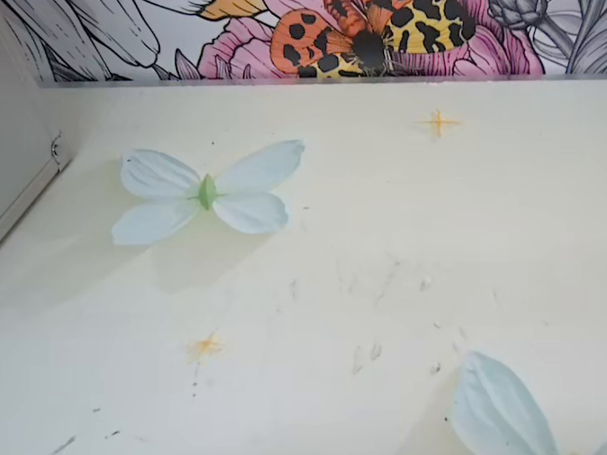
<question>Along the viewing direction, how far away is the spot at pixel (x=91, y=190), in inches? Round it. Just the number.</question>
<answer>14</answer>
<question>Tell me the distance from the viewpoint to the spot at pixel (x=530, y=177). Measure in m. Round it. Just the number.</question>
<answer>0.31</answer>
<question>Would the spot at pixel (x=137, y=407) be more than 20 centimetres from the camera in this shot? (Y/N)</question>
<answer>Y</answer>
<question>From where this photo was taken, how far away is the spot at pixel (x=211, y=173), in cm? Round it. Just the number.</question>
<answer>36</answer>
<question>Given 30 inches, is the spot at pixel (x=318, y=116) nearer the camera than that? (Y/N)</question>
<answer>Y</answer>
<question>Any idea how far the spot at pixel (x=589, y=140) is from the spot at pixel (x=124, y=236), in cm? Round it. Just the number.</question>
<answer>27</answer>
